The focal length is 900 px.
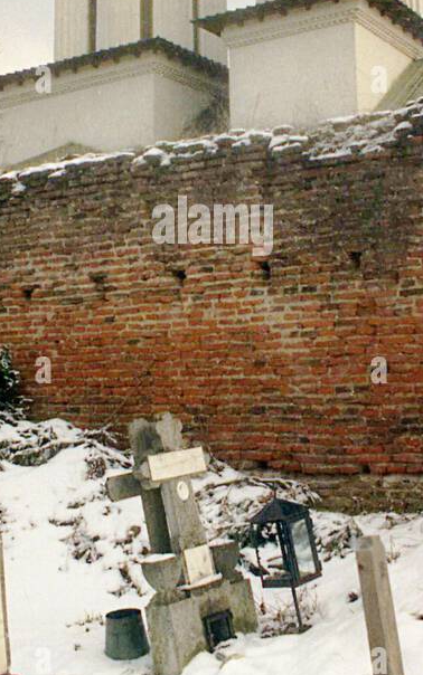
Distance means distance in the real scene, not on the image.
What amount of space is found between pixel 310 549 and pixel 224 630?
83 centimetres

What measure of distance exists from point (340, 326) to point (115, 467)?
272cm

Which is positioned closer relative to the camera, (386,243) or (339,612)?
(339,612)

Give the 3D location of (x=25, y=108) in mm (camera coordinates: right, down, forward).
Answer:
(-4120, -5075, 19569)

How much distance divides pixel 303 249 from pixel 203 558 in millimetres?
3095

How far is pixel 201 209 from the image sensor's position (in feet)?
28.9

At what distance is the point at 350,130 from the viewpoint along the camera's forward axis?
811cm

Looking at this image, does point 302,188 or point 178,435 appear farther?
point 302,188

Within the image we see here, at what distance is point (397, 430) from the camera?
7594 millimetres

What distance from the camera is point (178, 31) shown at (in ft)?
61.2

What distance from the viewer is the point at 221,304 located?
8.61 m

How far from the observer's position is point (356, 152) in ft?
25.9

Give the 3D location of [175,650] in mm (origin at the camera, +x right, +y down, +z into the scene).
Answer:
(-230, 1985, 5854)

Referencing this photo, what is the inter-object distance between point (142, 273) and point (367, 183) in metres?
2.53

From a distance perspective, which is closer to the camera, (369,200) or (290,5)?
(369,200)

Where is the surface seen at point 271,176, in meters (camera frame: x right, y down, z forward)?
(0.57, -1.54, 8.41)

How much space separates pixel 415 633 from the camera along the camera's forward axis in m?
5.48

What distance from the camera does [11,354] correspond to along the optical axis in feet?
33.3

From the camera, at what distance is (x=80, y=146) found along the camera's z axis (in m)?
18.2

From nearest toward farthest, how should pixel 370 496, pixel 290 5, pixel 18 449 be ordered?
pixel 370 496 → pixel 18 449 → pixel 290 5

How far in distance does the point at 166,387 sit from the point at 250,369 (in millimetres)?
983

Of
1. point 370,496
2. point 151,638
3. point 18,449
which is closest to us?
point 151,638

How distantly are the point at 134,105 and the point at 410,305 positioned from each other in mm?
11737
